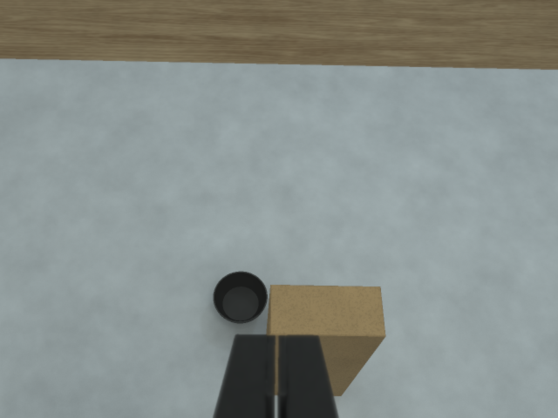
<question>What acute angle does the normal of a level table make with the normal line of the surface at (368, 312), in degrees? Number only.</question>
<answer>0</answer>
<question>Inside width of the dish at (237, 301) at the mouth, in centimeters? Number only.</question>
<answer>5.8</answer>
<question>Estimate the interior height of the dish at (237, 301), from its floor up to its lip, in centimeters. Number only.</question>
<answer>2.2</answer>
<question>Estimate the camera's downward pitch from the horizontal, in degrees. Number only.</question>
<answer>59</answer>
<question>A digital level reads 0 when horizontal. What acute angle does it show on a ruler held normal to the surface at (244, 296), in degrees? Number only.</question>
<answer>90</answer>
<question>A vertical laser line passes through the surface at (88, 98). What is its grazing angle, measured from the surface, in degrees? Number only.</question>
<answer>90</answer>
